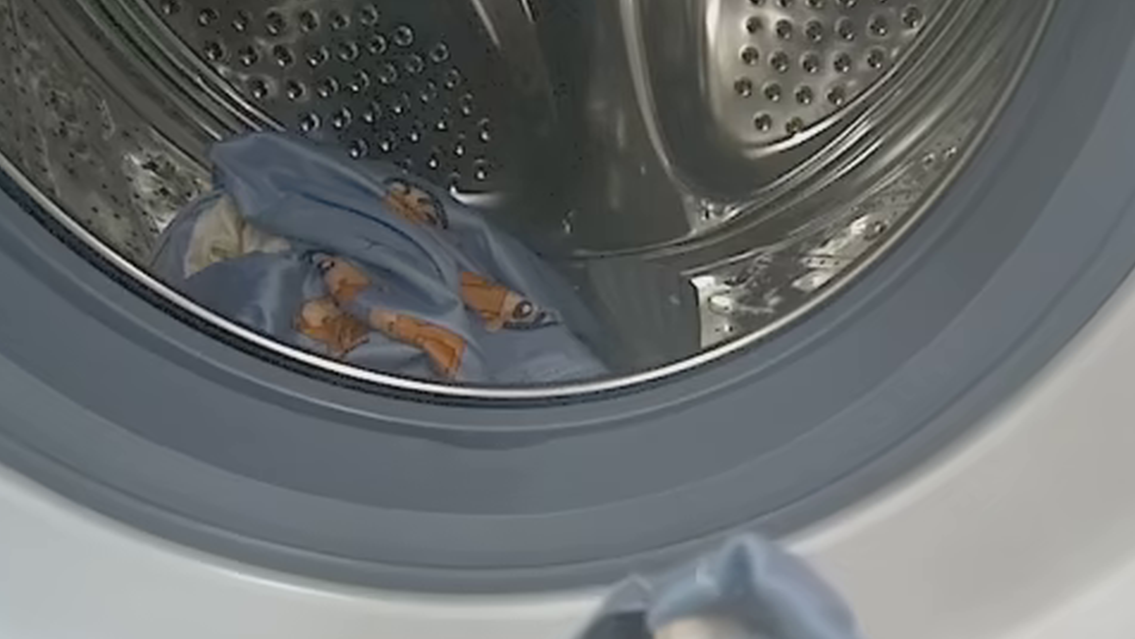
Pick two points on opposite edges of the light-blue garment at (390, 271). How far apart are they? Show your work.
True size ≈ 16.8 cm
Edges: (183, 207), (584, 331)
Size in pixels = sqrt((584 - 183)^2 + (331 - 207)^2) = 420 px
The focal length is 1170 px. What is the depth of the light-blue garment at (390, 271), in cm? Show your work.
Distance from the camera = focal length * true size / size in pixels = 1170 * 16.8 / 420 = 46.8 cm
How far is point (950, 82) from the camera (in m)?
0.59
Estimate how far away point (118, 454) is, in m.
0.27
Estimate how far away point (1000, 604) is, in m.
0.32
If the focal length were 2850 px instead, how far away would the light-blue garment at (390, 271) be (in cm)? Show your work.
Distance from the camera = focal length * true size / size in pixels = 2850 * 16.8 / 420 = 114.0 cm
